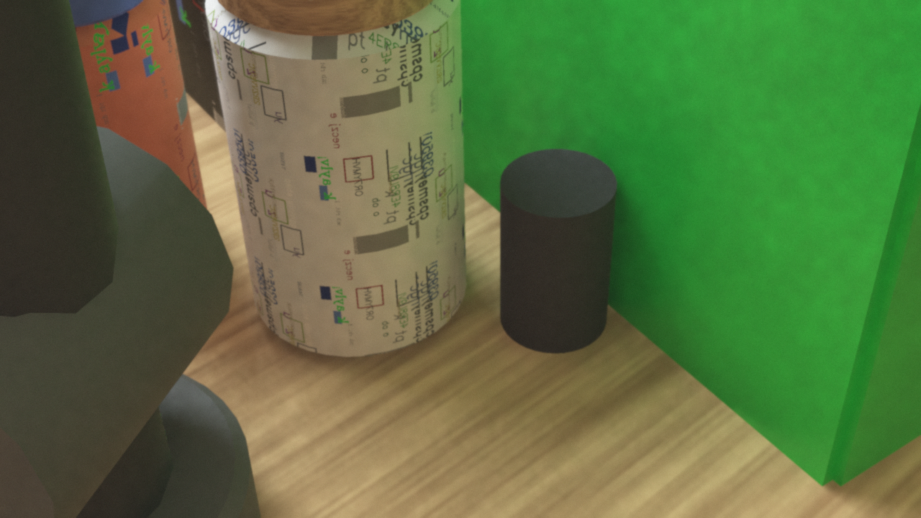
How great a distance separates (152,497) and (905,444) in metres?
0.248

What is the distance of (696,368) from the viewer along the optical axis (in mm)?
443

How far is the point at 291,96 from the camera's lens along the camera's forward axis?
1.247 feet

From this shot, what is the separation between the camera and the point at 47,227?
283mm

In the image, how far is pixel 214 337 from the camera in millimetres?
467

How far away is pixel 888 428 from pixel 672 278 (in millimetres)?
86

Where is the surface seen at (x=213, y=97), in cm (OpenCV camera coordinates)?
(-11.3, -7.4, 56.8)

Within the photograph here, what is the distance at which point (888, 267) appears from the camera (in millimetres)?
350

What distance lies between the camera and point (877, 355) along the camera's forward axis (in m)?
0.369

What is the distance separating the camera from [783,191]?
1.206 feet

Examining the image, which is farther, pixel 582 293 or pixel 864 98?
pixel 582 293

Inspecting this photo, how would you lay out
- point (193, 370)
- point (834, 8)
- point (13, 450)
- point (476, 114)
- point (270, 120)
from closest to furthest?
point (13, 450) < point (834, 8) < point (270, 120) < point (193, 370) < point (476, 114)

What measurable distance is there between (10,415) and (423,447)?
6.74 inches

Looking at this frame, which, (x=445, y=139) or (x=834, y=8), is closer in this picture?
(x=834, y=8)

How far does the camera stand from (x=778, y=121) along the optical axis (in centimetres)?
35.8

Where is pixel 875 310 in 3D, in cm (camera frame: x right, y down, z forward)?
(12.0, 1.5, 36.0)

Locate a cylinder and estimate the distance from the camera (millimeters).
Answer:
[555,249], 425 millimeters

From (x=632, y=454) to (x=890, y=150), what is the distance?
14.3 centimetres
